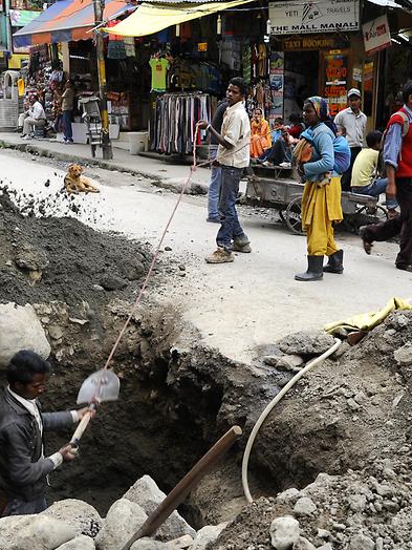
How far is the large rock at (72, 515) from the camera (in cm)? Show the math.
Opposite edges: (54, 502), (100, 528)
True size ≈ 29.5 cm
Size in pixels = √((100 − 54)² + (528 − 502)²) = 53 px
Focal length ≈ 700 px
Depth = focal length × true size ÷ size in pixels = 700 × 29.5 ÷ 53 = 389.6 cm
